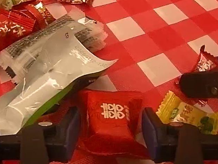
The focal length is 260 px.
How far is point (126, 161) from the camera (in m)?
0.154
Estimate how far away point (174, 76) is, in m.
0.205
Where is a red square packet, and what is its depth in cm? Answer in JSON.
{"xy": [113, 121], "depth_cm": 14.0}
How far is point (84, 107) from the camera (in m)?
0.152
